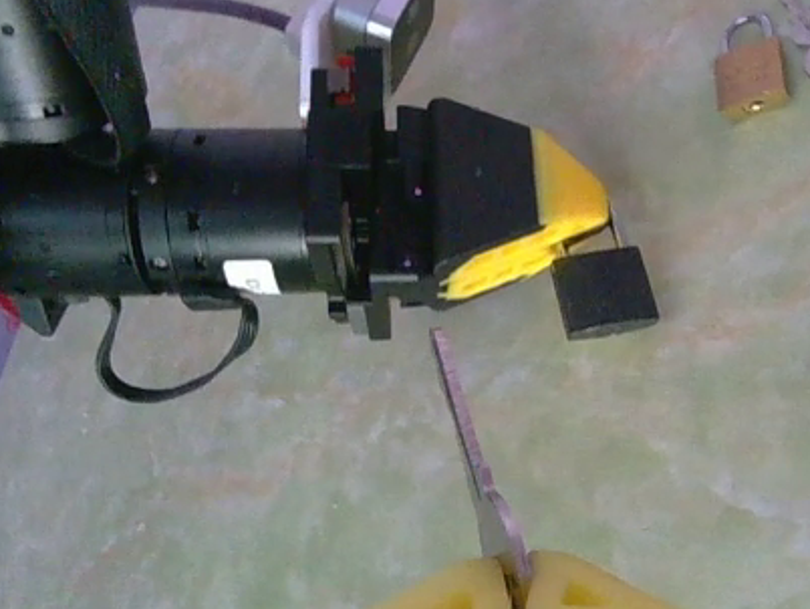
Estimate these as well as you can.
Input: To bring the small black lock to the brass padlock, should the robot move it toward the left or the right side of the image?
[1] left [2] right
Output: 2
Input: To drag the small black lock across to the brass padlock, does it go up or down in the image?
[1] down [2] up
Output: 2
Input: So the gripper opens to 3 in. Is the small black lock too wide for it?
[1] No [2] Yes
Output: 1
